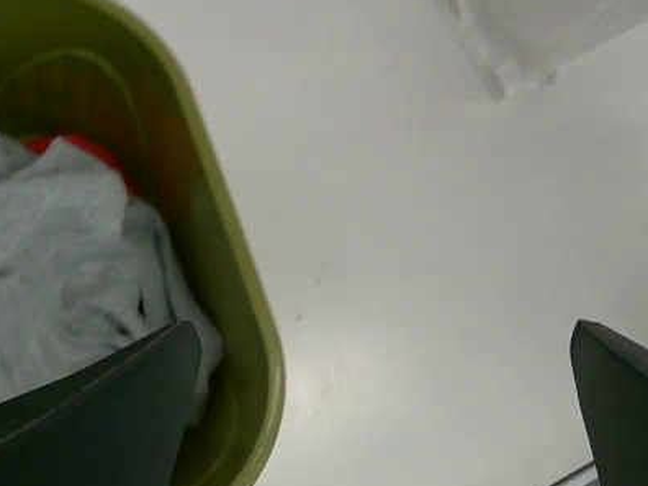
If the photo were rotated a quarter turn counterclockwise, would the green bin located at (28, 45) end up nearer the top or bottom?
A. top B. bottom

B

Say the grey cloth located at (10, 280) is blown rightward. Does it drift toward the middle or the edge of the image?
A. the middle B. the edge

A

